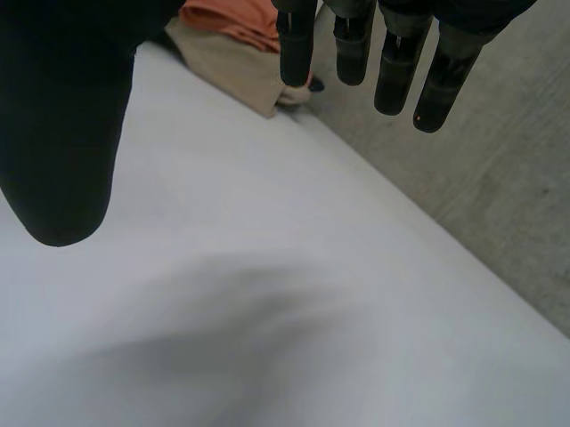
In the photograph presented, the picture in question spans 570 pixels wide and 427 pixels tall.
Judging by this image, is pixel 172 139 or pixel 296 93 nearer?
pixel 172 139

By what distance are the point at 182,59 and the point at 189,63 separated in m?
0.056

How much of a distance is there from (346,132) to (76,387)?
30.63 inches

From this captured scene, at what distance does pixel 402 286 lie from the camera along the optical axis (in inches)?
14.51

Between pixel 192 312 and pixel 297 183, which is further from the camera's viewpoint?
pixel 297 183

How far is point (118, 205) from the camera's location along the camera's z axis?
0.808 feet

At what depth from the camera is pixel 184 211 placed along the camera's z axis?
28.0cm

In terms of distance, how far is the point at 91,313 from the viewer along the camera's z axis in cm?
17.3

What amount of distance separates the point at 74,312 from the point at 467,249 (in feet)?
2.107

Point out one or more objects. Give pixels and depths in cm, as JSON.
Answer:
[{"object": "orange cloth", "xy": [232, 18], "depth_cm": 58.8}]

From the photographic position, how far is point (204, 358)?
0.185 m

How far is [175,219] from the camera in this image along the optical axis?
0.872 ft

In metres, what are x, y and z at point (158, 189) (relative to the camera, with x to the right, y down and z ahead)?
(-0.100, -0.017, 0.286)

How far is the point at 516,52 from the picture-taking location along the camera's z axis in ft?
1.950

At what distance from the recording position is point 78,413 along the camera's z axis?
0.137 m

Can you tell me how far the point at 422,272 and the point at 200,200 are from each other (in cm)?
28.4

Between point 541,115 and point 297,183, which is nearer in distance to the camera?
point 297,183

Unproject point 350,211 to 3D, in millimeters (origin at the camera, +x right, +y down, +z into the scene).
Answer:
(91, 1, 468)
